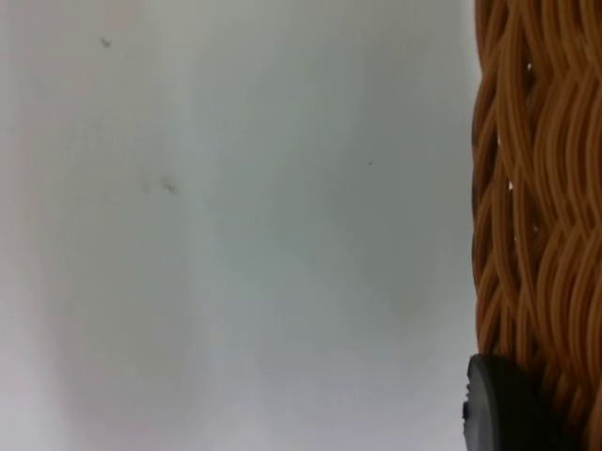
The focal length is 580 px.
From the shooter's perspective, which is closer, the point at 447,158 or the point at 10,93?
the point at 10,93

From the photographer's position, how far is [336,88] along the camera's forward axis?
0.879 feet

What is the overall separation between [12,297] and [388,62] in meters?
0.20

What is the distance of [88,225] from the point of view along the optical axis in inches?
8.75

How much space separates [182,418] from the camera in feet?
0.78

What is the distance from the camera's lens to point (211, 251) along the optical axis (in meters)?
0.24

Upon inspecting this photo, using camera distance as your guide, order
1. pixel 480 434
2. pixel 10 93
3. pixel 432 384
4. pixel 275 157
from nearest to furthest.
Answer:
pixel 480 434 < pixel 10 93 < pixel 275 157 < pixel 432 384

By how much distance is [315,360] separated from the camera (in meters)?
0.27

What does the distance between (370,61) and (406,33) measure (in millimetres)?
27

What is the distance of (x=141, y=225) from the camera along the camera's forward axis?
231 mm

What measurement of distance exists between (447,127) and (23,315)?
21.4cm

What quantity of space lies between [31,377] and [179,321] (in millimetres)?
57

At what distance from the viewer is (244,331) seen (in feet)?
0.82

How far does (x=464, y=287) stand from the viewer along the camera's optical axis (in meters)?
0.31

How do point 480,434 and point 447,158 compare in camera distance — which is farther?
point 447,158

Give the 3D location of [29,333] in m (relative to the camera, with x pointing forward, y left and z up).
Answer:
(0.212, 0.100, -0.035)

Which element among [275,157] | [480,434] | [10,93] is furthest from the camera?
[275,157]

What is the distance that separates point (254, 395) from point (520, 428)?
6.19 inches

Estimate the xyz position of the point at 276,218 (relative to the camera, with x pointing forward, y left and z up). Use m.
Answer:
(0.257, 0.013, 0.008)

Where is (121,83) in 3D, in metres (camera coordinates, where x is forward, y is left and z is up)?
(0.229, 0.072, 0.060)

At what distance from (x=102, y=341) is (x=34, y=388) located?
2.8 cm

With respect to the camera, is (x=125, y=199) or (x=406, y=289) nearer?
(x=125, y=199)

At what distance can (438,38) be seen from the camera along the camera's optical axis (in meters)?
0.30
